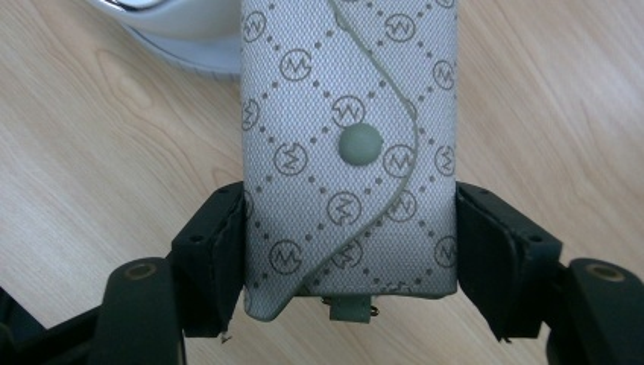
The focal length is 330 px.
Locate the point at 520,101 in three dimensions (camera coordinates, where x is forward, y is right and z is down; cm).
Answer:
(23.1, 14.0, -5.7)

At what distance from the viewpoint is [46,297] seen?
0.19m

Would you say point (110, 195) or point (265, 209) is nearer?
point (265, 209)

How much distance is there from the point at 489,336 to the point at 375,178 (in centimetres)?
21.6

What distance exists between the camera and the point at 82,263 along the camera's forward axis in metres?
0.20

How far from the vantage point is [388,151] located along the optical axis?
7.3 centimetres

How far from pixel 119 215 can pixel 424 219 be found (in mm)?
190

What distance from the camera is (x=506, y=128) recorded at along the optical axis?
23.0 cm

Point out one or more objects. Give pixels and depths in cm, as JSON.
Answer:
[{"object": "grey patterned pouch", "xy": [350, 145], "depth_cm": 7.1}]

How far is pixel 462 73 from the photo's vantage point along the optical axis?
226 millimetres

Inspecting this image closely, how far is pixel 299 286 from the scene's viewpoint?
7.4 cm

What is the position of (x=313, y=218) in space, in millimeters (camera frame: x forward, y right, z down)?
(73, -2, 8)

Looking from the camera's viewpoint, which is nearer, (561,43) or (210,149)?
(210,149)

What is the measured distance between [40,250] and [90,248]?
27 millimetres

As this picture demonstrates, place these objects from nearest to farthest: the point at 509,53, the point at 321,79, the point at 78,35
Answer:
the point at 321,79 → the point at 78,35 → the point at 509,53

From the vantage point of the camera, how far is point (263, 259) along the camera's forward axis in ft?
0.25

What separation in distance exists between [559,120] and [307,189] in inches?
9.54

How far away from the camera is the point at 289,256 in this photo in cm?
7.4
